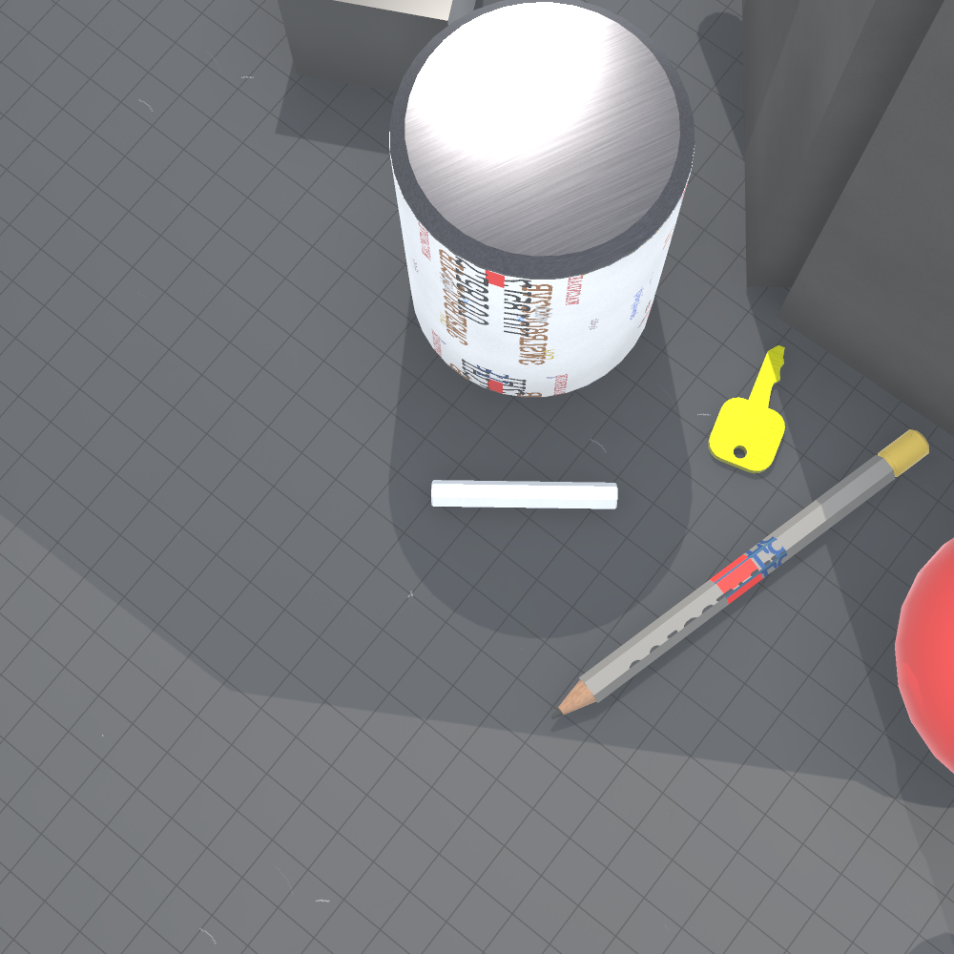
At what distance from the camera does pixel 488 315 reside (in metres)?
0.404

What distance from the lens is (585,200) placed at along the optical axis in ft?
1.216

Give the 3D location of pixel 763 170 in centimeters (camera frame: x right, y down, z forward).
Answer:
(8.3, -8.8, 45.1)

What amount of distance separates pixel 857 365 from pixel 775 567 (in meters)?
0.067

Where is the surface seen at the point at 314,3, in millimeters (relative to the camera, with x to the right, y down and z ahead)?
(-47, -137, 453)

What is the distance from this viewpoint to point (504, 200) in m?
0.371

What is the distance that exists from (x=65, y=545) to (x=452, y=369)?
0.417 feet

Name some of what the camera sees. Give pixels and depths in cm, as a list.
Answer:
- can (538, 190): 37.1 cm
- pencil (745, 571): 45.3 cm

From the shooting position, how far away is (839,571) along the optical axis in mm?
461

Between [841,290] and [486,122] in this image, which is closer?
[486,122]

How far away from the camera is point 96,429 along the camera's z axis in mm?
473

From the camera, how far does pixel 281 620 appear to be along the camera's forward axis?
1.508ft

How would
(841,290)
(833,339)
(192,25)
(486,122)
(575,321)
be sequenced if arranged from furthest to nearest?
(192,25), (833,339), (841,290), (575,321), (486,122)

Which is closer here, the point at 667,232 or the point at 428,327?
the point at 667,232

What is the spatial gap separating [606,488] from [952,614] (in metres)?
0.109

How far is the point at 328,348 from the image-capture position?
1.570ft

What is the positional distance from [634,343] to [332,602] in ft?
0.390

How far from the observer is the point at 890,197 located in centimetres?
37.4
